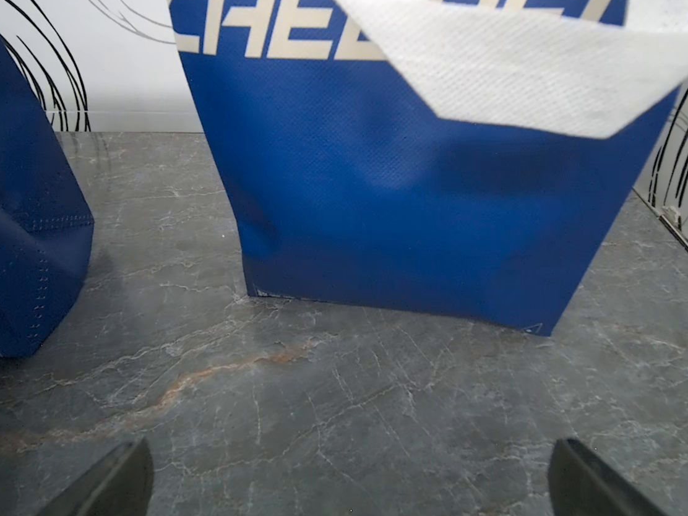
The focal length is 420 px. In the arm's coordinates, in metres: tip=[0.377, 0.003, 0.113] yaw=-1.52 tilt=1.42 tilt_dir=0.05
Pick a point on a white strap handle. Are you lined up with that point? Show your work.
White strap handle: at (524, 68)
Where the gripper would land, going straight down: below the image
Error right in the image ≈ 0.042 m
Error up in the image ≈ 0.049 m
Image right, in the arm's axes = (cos(yaw), sin(yaw)) = (cos(-1.52), sin(-1.52)) = (0.051, -0.999)
Image up, in the arm's axes = (-sin(yaw), cos(yaw)) = (0.999, 0.051)
Move = error right * image right + error up * image up = 0.042 * (0.051, -0.999) + 0.049 * (0.999, 0.051) = (0.051, -0.039) m
Goal = tip + move = (0.377, 0.003) + (0.051, -0.039) = (0.428, -0.036) m
Length of the move = sqrt(0.051^2 + (-0.039)^2) = 0.064 m
Lined up (within 0.02 m)? 0.064 >= 0.02, so no
